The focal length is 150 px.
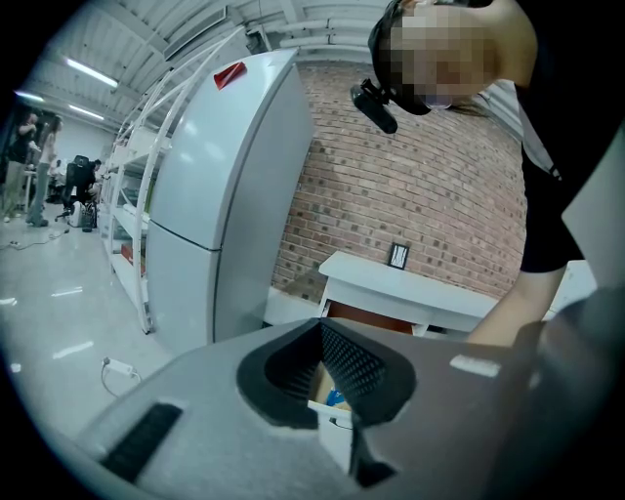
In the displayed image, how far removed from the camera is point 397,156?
81.4 cm

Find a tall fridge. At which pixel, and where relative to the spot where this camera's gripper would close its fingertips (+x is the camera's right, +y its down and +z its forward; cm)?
(226, 187), offset (-26.8, -22.8, 26.1)

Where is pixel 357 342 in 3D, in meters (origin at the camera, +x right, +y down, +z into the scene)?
(0.022, 0.050, 0.068)

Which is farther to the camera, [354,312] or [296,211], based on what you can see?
[296,211]

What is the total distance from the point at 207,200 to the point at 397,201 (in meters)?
0.973

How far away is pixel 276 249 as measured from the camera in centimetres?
89.0

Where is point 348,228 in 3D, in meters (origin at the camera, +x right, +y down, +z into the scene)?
(0.202, -0.121, 0.904)

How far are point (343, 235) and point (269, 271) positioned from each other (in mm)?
512

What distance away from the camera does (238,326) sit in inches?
26.25

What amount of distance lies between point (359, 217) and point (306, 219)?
34.3cm

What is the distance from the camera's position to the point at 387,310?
1.198ft

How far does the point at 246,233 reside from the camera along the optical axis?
555 mm

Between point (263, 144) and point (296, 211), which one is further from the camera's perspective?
point (296, 211)

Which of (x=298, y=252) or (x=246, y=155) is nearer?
(x=246, y=155)

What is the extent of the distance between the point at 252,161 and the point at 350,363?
0.575 metres

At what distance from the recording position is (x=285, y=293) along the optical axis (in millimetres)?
1000

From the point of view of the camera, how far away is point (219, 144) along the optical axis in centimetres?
36.3

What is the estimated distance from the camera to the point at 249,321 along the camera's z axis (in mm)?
777
